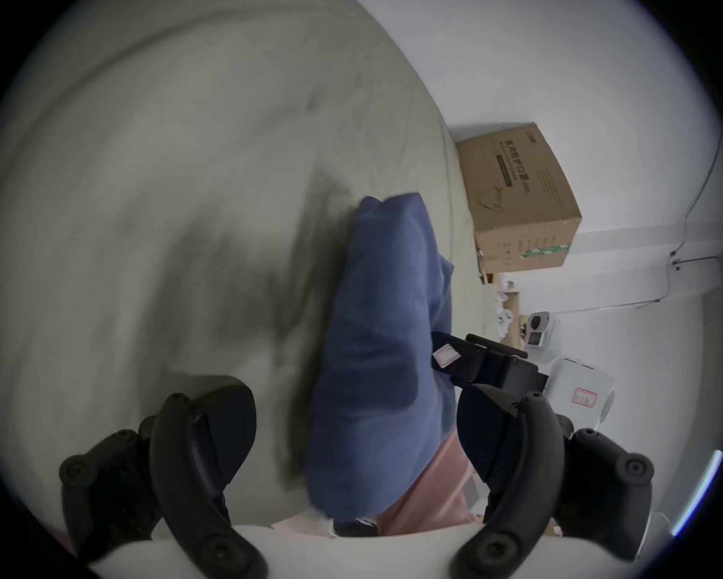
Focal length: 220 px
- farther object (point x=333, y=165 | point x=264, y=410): point x=333, y=165
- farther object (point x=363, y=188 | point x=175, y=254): point x=363, y=188
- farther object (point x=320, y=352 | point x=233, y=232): point x=320, y=352
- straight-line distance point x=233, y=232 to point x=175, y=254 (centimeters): 2.8
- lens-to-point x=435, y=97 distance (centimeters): 76.2
